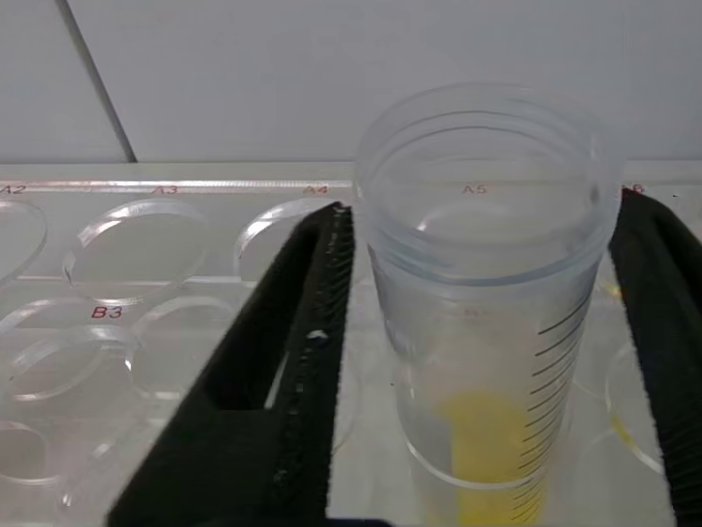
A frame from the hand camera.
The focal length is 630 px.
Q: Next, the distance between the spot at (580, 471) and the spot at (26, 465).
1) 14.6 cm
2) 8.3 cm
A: 1
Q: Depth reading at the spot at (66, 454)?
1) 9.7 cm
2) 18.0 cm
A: 2
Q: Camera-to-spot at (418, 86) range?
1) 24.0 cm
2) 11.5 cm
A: 1
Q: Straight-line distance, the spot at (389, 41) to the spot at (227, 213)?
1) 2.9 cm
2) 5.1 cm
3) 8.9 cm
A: 3
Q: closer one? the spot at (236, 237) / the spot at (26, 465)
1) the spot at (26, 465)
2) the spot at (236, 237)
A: 1
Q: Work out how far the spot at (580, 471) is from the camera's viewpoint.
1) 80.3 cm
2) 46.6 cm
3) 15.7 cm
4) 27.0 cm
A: 3
